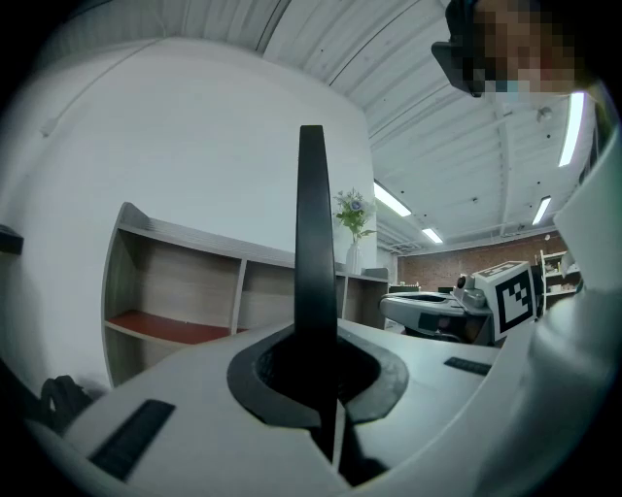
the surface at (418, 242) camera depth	4.16 meters
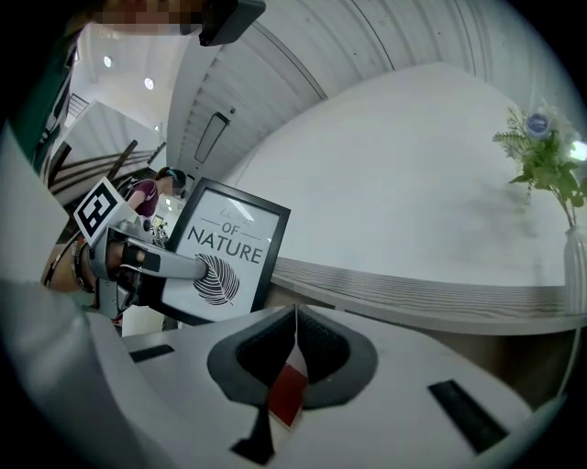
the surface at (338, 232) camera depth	0.35 meters
